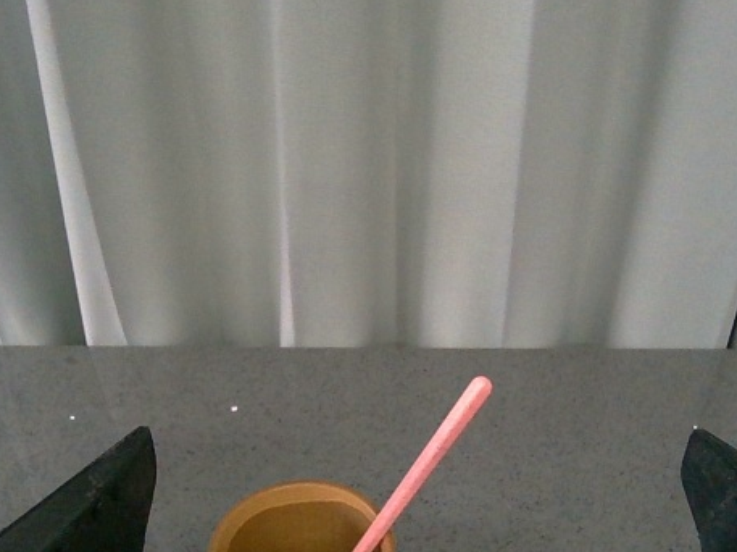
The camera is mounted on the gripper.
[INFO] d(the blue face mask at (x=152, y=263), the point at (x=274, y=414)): Not in view.
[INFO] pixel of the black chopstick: Can't see any black chopstick.
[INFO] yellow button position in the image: Yellow button not found.
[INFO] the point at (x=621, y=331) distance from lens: 668 millimeters.
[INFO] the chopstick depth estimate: 274 millimeters.
